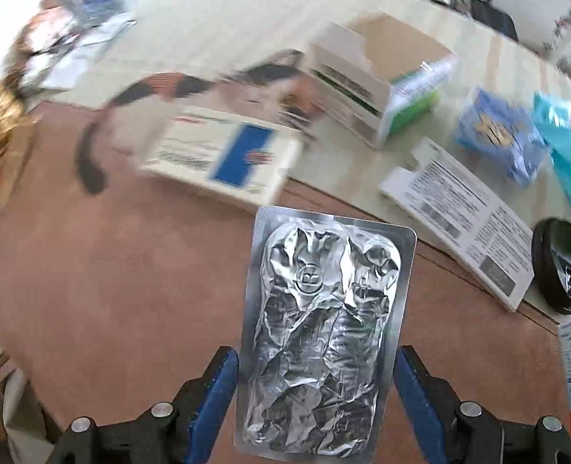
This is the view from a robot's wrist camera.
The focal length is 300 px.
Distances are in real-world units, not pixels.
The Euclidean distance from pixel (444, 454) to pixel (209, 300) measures 0.22 m.
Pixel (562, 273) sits 0.20 m from the camera.
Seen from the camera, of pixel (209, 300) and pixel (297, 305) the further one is pixel (209, 300).
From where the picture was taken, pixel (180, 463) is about 0.05 m away.
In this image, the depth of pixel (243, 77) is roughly 0.33 m.
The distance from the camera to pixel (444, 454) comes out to 0.05 m.
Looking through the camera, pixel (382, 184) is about 0.27 m away.
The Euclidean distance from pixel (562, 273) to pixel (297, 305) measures 0.28 m.
